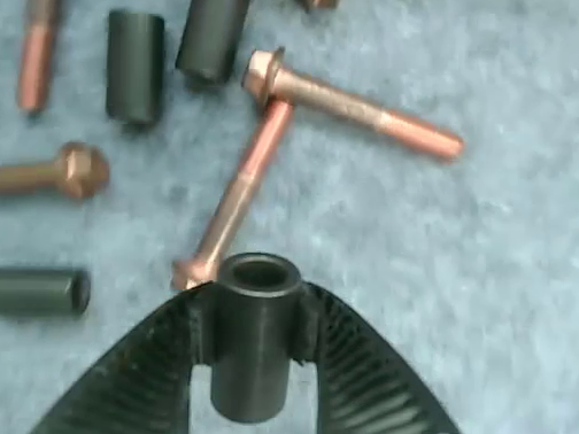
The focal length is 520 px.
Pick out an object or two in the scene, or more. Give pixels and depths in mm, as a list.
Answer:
- crossing bolt [356, 105]: 165 mm
- diagonal bolt [234, 191]: 172 mm
- black sleeve [248, 341]: 115 mm

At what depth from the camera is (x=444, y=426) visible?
8.3 centimetres

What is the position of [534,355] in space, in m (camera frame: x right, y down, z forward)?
(0.087, 0.049, 0.186)

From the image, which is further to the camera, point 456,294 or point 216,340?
point 456,294

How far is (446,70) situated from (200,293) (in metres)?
0.108

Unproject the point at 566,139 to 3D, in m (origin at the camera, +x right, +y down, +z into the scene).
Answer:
(0.092, -0.026, 0.171)

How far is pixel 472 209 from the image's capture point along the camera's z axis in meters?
0.177

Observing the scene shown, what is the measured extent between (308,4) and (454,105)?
5.8 cm

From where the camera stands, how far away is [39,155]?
0.180 metres

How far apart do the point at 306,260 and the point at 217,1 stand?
8.9cm

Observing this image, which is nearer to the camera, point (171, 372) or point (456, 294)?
point (171, 372)

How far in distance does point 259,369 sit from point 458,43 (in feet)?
0.394

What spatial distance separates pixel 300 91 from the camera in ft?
0.543

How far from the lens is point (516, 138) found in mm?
172

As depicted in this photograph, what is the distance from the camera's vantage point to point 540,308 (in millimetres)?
183

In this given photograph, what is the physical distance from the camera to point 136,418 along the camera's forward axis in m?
0.084

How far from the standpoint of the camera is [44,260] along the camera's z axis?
0.187 meters

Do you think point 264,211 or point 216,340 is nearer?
point 216,340
